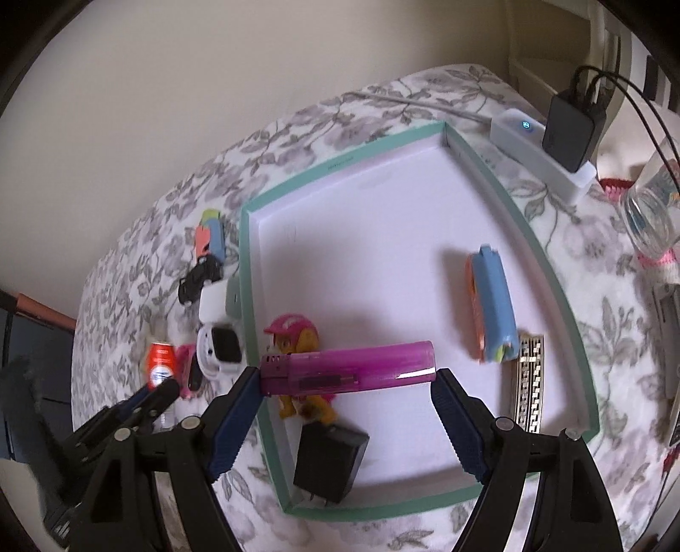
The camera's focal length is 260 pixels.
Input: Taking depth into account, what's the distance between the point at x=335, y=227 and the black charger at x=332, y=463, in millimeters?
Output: About 194 mm.
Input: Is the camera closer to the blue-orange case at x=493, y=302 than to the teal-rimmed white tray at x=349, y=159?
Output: yep
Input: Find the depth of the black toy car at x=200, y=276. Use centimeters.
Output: I'd estimate 25.2 cm.
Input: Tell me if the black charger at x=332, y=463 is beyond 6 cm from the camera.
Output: yep
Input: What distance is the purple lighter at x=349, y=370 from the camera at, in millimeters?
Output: 111 mm.
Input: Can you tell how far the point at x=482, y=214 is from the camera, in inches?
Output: It's about 7.5 in away.
